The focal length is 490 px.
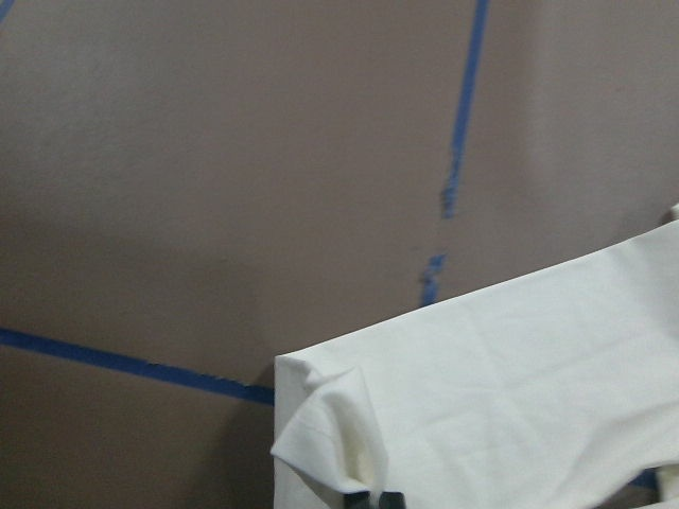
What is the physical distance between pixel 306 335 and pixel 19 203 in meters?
0.227

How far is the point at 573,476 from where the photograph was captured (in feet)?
0.944

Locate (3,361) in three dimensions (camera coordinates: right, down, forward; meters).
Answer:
(-0.213, 0.066, 0.311)

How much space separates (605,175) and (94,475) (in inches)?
15.55

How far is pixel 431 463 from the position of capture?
0.289 m

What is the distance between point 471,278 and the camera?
0.335m

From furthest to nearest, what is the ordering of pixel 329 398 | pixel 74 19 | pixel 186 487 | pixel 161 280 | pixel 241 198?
pixel 74 19
pixel 241 198
pixel 161 280
pixel 186 487
pixel 329 398

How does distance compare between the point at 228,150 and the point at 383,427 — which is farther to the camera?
the point at 228,150

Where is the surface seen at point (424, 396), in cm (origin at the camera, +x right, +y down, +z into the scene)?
(5.2, 8.5, 30.4)

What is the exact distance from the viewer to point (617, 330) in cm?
32.0

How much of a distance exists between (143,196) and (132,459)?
17.6cm

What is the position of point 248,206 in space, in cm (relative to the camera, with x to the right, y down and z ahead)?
(-6.5, -3.7, 35.3)

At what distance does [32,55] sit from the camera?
0.399 m

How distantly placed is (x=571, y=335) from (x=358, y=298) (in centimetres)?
14.0

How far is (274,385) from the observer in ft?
1.010

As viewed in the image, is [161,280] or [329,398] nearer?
[329,398]

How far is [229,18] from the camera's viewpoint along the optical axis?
41.5cm

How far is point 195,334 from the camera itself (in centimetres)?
31.9

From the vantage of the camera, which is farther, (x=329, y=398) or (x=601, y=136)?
(x=601, y=136)

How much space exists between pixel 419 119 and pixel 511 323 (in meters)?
0.169

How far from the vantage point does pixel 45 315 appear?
0.322 m

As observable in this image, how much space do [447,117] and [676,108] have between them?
18.3cm

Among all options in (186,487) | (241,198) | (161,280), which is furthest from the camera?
(241,198)
